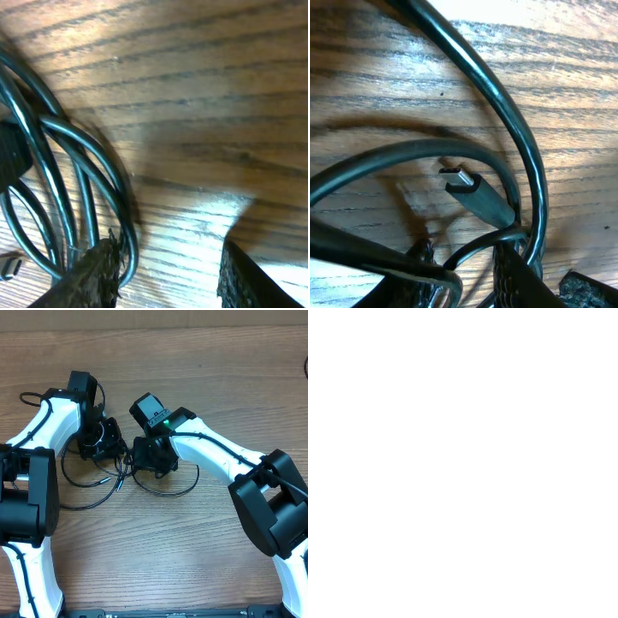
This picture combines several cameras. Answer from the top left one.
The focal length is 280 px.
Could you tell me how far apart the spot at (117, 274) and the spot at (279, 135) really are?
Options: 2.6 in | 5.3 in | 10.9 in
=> 2.6 in
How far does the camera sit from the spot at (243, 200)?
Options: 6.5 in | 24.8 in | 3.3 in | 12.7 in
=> 3.3 in
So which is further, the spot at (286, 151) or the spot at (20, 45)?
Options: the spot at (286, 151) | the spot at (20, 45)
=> the spot at (20, 45)
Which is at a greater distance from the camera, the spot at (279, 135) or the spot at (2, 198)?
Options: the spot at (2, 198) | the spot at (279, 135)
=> the spot at (2, 198)
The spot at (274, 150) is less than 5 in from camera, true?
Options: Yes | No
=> Yes
